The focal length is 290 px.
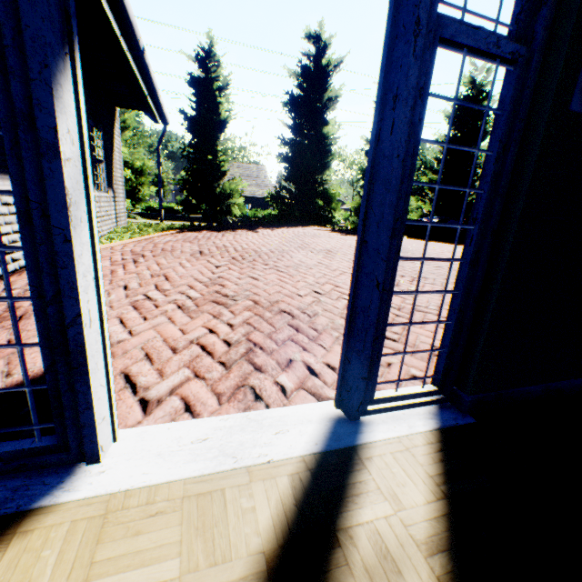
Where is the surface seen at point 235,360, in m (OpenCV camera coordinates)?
(-0.43, 0.53, 2.23)

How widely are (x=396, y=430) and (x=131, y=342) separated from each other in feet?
6.76

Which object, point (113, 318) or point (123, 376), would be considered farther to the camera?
point (113, 318)

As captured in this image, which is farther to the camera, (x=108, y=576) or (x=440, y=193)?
(x=440, y=193)

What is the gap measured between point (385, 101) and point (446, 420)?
161 cm

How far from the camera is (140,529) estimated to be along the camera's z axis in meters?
0.96

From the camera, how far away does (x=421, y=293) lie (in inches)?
170

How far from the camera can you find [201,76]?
49.2 feet

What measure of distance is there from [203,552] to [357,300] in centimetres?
110

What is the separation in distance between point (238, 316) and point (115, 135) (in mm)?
8478

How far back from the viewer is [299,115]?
16.2 m

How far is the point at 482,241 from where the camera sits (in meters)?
1.50

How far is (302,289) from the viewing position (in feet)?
13.5

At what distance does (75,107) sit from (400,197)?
48.0 inches

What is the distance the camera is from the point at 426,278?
206 inches

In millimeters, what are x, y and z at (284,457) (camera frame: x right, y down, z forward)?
(-30, 732, 1276)

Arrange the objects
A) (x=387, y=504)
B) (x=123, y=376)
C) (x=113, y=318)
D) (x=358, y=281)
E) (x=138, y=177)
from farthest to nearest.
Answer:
(x=138, y=177) → (x=113, y=318) → (x=123, y=376) → (x=358, y=281) → (x=387, y=504)

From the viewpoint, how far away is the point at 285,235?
9.31 m

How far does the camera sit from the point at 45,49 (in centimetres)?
79

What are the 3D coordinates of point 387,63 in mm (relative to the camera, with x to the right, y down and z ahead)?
(388, -913, 1166)

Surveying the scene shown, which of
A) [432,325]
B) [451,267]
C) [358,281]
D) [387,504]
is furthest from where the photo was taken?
[451,267]

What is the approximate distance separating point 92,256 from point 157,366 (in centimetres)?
124

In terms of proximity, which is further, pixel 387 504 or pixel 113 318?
pixel 113 318
